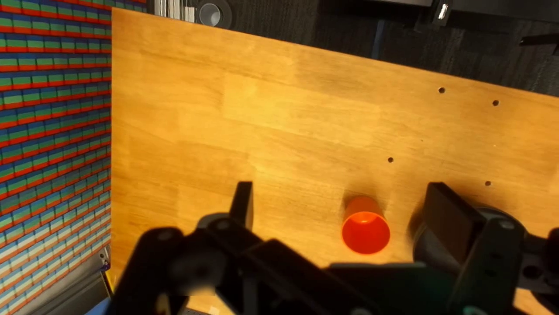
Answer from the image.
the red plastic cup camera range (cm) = 56.3
